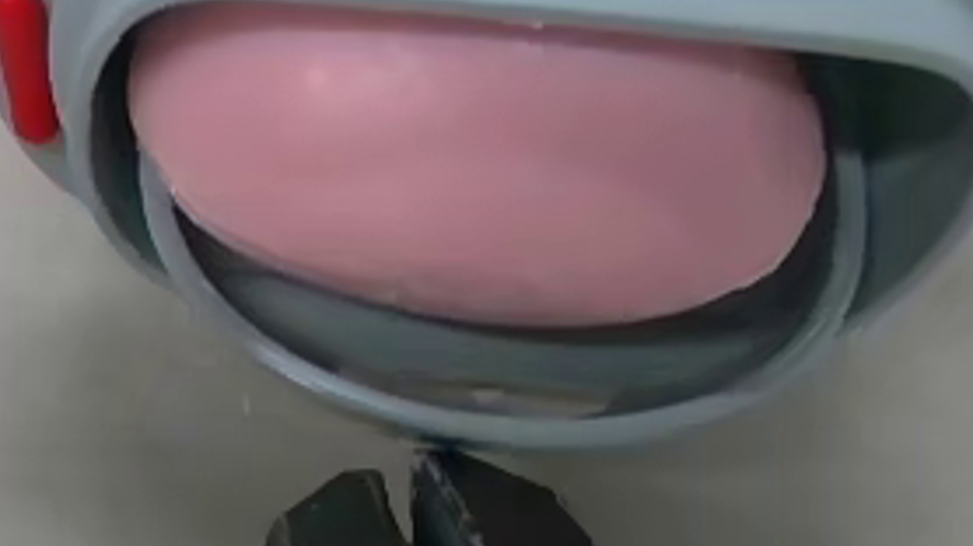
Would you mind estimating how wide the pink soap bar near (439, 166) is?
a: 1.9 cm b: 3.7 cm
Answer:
a: 1.9 cm
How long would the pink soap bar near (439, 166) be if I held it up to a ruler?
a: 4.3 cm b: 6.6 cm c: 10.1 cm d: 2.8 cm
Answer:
a: 4.3 cm
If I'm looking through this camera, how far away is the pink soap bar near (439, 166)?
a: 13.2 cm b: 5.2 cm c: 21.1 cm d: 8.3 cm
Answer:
d: 8.3 cm
